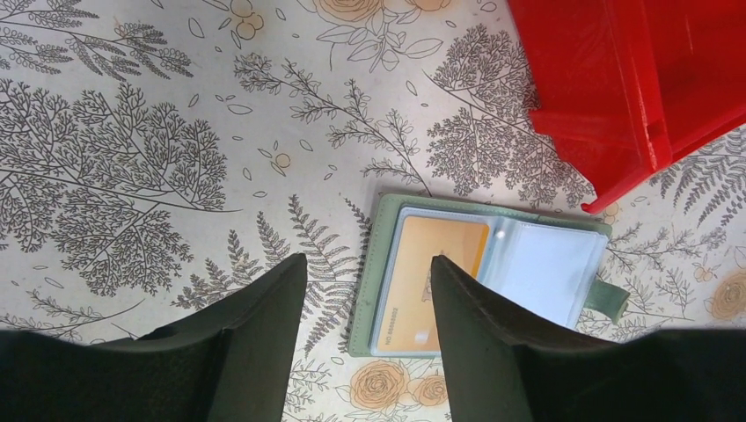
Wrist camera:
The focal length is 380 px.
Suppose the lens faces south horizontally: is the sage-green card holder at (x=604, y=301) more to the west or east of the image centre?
west
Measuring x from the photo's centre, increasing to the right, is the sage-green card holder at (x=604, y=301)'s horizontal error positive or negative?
positive
